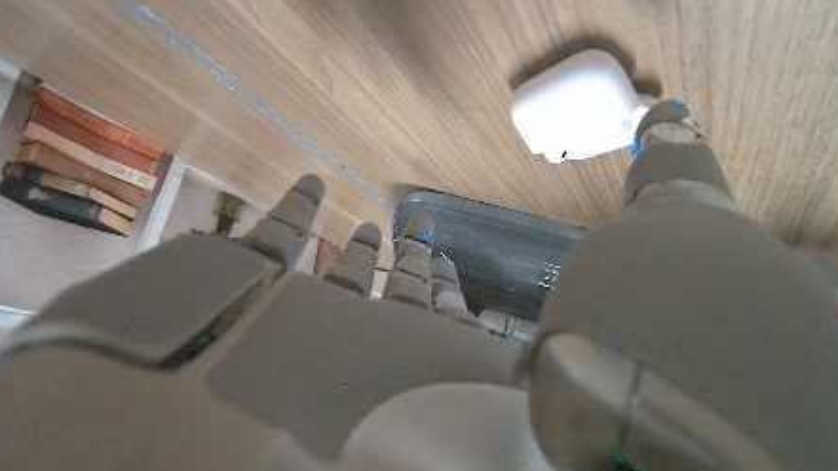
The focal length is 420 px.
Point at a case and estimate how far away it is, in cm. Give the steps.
Position in the image: (578, 111)
Edges: (524, 142), (631, 84)
Span in the image = sqrt((631 - 524)**2 + (142 - 84)**2) = 122 px
Real span ~ 5.3 cm
Distance from the camera = focal length * real span / span in the image = 420 * 5.3 / 122 = 18.2 cm
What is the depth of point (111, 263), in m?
0.473
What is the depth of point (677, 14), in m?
0.155
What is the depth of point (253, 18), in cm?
22.7
